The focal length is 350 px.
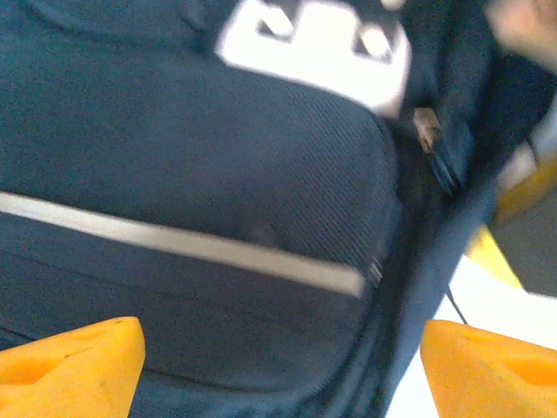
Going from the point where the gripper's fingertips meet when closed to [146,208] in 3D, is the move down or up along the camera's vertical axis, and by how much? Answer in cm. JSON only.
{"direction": "up", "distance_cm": 3.5}

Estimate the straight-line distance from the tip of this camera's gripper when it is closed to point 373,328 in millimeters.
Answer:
86

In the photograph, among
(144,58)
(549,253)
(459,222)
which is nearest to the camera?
(549,253)

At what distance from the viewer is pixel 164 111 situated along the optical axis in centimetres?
17.8

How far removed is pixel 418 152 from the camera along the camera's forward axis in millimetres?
178

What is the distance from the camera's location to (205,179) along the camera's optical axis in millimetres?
164

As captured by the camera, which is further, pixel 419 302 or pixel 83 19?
pixel 83 19

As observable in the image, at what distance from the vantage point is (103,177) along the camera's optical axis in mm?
170

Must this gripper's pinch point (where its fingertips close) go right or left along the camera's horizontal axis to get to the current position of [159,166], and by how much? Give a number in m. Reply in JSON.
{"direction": "left", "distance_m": 0.059}

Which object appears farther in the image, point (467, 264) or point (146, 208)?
point (467, 264)

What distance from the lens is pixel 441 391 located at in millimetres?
85

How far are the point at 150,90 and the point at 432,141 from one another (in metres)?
0.15

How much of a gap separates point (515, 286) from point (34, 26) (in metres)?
0.29

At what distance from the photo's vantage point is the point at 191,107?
17.7 centimetres

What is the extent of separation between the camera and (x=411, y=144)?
0.584 feet

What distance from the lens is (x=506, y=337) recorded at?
0.08 meters

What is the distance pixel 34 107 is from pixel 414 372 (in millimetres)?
264

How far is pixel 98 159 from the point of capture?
17.4 centimetres

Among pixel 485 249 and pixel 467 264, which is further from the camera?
pixel 467 264

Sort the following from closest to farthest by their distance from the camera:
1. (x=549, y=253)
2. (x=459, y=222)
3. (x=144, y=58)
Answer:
(x=549, y=253), (x=459, y=222), (x=144, y=58)

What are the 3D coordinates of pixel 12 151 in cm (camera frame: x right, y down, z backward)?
(-13.9, -3.1, -17.9)

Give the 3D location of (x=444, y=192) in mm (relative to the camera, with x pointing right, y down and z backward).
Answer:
(83, -9, -170)

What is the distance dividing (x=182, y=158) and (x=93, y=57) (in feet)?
0.28

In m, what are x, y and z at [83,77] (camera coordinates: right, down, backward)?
(-0.106, -0.074, -0.188)

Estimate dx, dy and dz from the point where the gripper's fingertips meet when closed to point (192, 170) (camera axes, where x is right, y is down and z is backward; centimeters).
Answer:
(-4.2, -5.4, -7.2)

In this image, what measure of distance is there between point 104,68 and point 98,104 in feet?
0.07

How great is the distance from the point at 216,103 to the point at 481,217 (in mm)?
138
